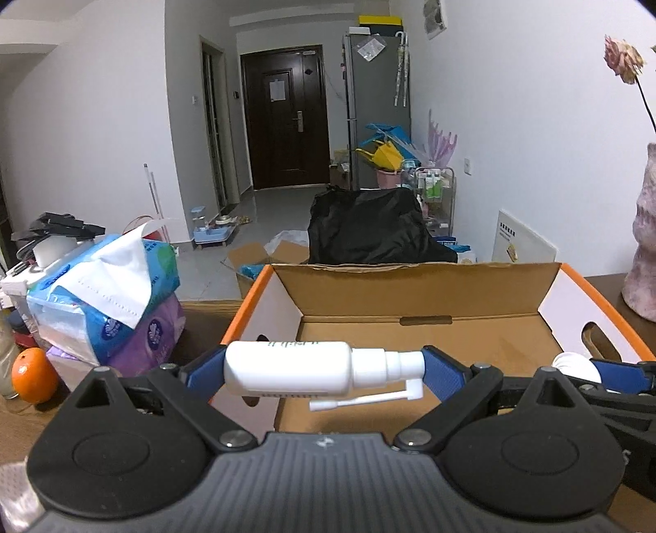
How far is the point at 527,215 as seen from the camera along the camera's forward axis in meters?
0.976

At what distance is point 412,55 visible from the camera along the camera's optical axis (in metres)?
2.014

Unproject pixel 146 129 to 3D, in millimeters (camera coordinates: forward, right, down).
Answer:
(1966, -1459, -1162)

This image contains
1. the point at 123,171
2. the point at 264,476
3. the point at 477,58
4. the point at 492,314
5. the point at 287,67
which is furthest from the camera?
the point at 287,67

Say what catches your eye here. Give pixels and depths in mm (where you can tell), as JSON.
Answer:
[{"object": "black bag", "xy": [377, 230], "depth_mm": 1284}, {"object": "open cardboard box", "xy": [410, 283], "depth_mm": 299}, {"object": "orange", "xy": [31, 374]}, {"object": "white spray bottle", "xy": [295, 369], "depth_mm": 127}]

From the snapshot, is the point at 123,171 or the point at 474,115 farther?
the point at 123,171

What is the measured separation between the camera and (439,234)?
1.797m

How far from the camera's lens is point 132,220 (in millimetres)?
2299

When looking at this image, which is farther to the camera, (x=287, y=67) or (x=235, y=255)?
(x=287, y=67)

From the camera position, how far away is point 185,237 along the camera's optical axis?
8.054 feet

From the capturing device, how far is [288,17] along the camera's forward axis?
122.04 inches

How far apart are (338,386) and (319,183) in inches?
175.51

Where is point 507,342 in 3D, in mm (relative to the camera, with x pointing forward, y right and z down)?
(272, 187, 71)

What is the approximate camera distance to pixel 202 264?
2217mm

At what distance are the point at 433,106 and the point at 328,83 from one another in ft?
8.235

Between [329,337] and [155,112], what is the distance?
8.208 ft

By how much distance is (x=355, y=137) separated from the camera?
2493 mm

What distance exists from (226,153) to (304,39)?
2019mm
